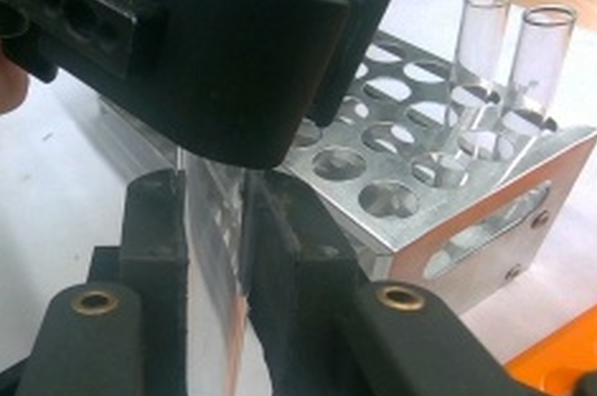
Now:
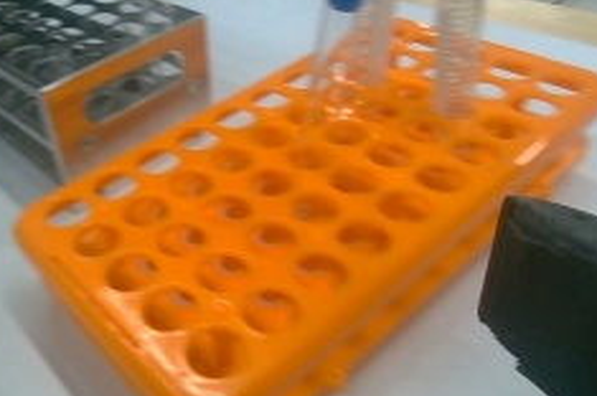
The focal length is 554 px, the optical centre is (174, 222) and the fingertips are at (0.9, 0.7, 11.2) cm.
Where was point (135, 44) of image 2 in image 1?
[511, 175]
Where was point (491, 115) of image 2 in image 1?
out of view
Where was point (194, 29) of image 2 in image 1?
[583, 148]
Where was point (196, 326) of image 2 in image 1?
out of view
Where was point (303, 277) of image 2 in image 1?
out of view
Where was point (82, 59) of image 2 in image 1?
[431, 192]
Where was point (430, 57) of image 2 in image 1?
out of view
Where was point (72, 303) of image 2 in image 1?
out of view
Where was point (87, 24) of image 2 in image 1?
[411, 118]
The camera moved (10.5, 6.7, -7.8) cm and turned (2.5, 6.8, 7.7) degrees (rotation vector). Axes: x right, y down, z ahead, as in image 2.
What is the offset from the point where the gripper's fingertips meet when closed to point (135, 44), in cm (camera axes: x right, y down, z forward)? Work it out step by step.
Match in image 1: (511, 175)
Lens distortion: small
Corrected for the turn = (511, 175) rotated by (-2.5, -6.8, -7.7) degrees = (419, 164)
Shift in x = 419 - 135 = 284 px
Pixels from centre = 419 - 174 = 245 px
Depth = (focal length · move right - pixels from centre · move ahead) / shift = (554 · 10.5 - 245 · (-7.8)) / 284 = (5817 - (-1911)) / 284 = 7728 / 284 = 27.2 cm
Right of the camera = (x - centre x) · depth / focal length = (135 - 174) · 27.2 / 554 = -1.9 cm
Down from the camera = (y - centre y) · depth / focal length = (44 - 222) · 27.2 / 554 = -8.7 cm
From the fingertips = (right, down, depth) - fingertips = (-1.9, -8.7, 27.2) - (0.9, 0.7, 11.2) = (-2.8, -9.4, 16.0) cm
Would closing now pinch that exact spot? no
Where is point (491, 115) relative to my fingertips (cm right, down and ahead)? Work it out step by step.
Match in image 1: out of view, so can't triangulate
Depth ≈ 23.2 cm
Right of the camera = (x - centre x) · depth / focal length = (491 - 174) · 23.2 / 554 = 13.3 cm
Down from the camera = (y - centre y) · depth / focal length = (115 - 222) · 23.2 / 554 = -4.5 cm
From the fingertips = (right, down, depth) - fingertips = (13.3, -4.5, 23.2) - (0.9, 0.7, 11.2) = (12.4, -5.2, 12.0) cm
Would closing now pinch that exact spot? no
